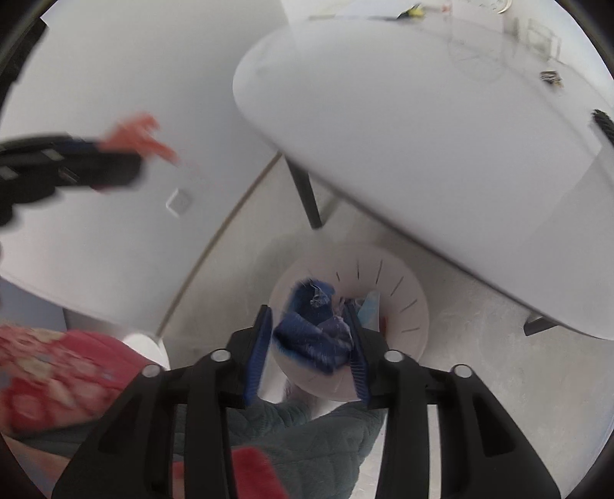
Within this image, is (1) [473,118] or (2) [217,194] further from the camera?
(2) [217,194]

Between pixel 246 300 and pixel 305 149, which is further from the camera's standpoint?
pixel 246 300

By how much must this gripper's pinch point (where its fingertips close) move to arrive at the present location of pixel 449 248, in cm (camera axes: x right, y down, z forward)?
(9.1, -3.9, 0.3)

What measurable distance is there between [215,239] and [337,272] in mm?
873

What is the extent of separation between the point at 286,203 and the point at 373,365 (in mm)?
1106

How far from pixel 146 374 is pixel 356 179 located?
17.4 cm

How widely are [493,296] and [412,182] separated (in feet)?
2.94

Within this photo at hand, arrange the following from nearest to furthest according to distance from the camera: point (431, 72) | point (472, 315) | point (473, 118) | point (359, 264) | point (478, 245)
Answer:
point (478, 245) → point (473, 118) → point (431, 72) → point (359, 264) → point (472, 315)

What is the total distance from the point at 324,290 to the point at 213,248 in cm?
114.4

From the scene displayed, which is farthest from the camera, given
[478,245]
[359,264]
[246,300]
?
[246,300]

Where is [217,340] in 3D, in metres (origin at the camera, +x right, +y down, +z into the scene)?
(-0.401, 0.392, 0.963)

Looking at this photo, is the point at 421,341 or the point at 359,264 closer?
the point at 421,341

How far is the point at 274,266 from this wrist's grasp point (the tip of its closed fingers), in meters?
0.90

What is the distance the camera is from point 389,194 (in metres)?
0.16

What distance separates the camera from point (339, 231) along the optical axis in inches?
39.50

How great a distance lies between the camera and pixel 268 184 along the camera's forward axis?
1.22 meters

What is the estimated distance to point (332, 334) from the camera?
96mm

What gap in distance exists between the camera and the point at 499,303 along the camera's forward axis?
0.69 metres

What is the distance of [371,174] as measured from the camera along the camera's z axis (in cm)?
16.9

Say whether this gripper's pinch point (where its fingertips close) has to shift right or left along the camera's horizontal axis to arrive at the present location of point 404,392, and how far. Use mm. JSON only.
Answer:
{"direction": "right", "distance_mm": 27}

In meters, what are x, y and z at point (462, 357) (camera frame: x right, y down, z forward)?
(0.579, 0.387, 0.670)

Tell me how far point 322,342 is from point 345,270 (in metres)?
0.37

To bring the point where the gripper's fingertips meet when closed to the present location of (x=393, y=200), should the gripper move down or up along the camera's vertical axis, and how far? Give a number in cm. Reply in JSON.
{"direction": "up", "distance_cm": 7.3}

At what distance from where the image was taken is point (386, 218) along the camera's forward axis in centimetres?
15.3

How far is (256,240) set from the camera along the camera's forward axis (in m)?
1.10

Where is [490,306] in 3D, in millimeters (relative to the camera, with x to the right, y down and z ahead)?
(721, 209, 704)

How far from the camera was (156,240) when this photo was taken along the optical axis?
863mm
